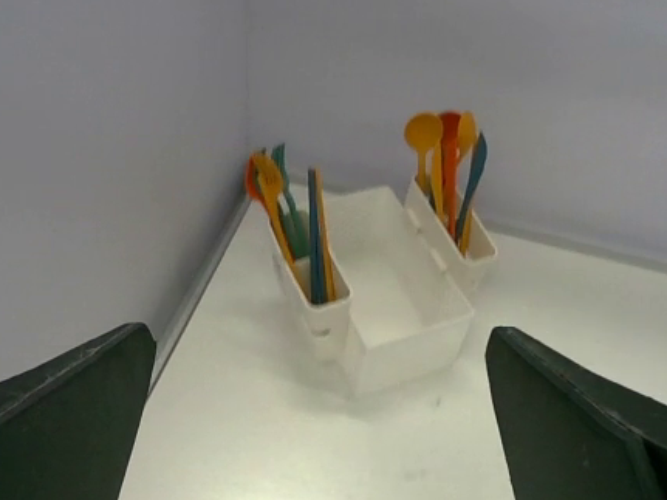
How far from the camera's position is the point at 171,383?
0.623 m

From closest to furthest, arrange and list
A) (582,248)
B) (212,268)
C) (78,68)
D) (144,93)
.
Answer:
(78,68) < (144,93) < (212,268) < (582,248)

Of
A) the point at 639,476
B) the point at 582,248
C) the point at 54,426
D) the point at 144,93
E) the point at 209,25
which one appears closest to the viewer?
the point at 639,476

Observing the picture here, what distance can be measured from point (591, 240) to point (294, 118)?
43.1 centimetres

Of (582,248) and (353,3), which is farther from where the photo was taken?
(582,248)

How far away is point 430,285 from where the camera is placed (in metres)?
0.652

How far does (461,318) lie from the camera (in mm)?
576

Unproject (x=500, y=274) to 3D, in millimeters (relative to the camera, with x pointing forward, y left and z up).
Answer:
(757, -210, -31)

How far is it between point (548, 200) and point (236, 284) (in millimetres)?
419

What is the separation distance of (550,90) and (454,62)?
0.113m

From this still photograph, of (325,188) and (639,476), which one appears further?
(325,188)

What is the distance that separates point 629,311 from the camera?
0.728 metres

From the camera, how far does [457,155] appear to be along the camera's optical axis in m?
0.603

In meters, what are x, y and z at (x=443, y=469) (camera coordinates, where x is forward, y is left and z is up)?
(0.577, -0.107, -0.213)

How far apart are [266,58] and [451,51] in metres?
0.227

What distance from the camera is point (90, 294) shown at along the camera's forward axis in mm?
526

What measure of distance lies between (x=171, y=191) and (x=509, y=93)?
399 millimetres

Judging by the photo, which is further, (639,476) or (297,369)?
(297,369)

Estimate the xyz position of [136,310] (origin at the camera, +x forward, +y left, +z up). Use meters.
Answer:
(0.622, 0.202, -0.062)

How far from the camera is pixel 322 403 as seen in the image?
0.618 metres

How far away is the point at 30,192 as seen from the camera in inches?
16.30

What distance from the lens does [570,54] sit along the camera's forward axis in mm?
652

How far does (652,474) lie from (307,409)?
1.842 ft
